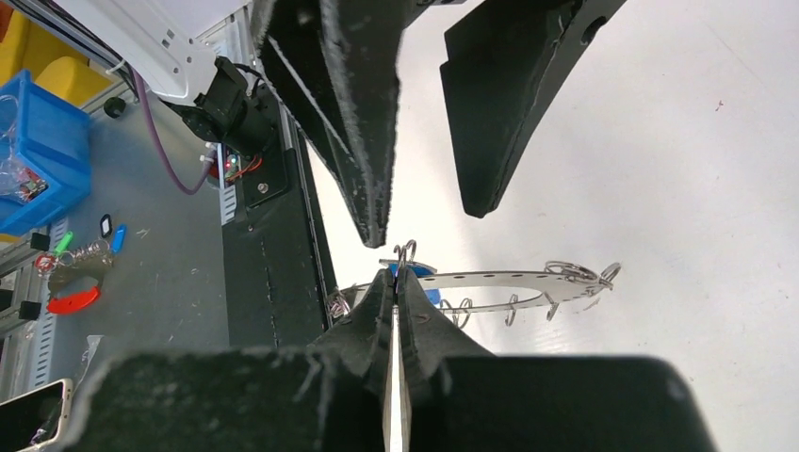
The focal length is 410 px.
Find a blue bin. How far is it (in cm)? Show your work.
Pixel: (51, 137)
Edge pixels: (15, 152), (89, 152)
Apparent span = 89 - 15 = 74 px
Actual span ≈ 11.7 cm
Depth = focal length · actual span / apparent span = 410 · 11.7 / 74 = 64.8 cm
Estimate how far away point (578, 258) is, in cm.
36.8
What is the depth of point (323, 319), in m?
0.449
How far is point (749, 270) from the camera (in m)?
0.317
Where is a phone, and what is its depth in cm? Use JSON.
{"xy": [34, 414], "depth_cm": 55.5}
